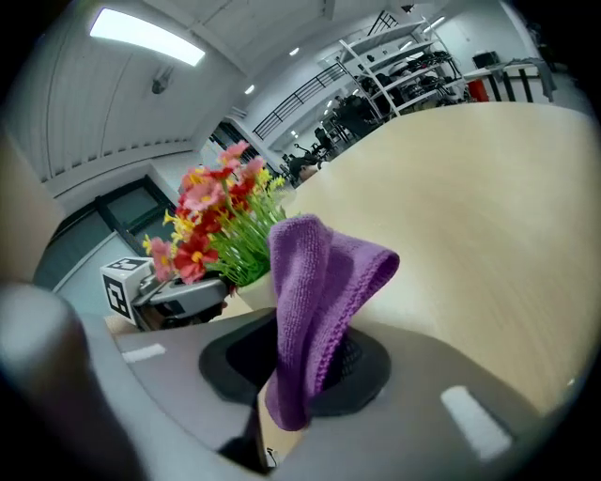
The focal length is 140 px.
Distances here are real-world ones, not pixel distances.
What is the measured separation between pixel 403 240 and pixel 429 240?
3.3cm

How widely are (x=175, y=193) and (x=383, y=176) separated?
105.39 inches

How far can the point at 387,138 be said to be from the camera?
454 millimetres

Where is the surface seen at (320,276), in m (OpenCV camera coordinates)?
(0.013, 0.022, 0.076)

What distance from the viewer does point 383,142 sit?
450 mm

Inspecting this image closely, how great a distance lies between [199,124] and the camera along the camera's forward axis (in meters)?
2.147

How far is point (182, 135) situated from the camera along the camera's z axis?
6.618 ft

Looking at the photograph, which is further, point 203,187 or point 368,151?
point 368,151

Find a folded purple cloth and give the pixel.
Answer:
[323, 267]

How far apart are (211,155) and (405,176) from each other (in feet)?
13.544

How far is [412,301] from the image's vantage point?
0.104 m

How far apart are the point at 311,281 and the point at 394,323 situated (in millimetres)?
102

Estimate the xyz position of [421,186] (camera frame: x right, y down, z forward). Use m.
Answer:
(0.206, -0.085, 0.186)

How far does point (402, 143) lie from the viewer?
1.106 ft

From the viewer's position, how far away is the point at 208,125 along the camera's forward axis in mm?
2215

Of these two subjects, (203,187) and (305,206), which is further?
(305,206)

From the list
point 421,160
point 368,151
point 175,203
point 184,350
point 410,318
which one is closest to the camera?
point 184,350

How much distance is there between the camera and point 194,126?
208.1 centimetres

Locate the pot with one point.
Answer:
[255, 293]
